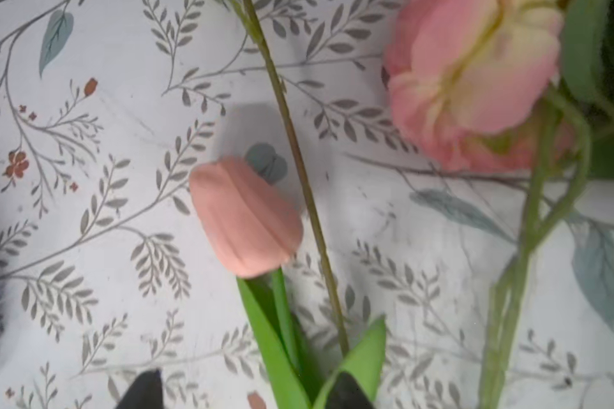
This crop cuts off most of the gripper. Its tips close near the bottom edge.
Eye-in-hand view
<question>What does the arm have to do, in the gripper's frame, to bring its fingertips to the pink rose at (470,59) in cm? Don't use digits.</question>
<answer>Seven centimetres right, five centimetres up, six centimetres forward</answer>
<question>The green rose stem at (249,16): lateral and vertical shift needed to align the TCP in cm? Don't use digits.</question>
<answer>Zero centimetres right, five centimetres up</answer>
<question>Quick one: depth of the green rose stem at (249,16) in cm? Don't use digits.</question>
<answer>Eighteen centimetres</answer>
